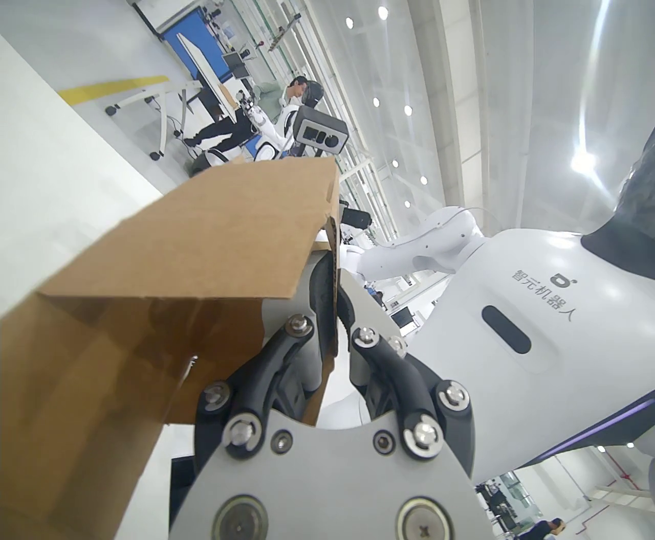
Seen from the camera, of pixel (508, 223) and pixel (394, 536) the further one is pixel (508, 223).
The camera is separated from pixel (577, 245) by 11.4 inches.
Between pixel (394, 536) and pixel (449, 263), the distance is 18.7 inches.
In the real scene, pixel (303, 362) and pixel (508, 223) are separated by 215.5 inches, point to point.
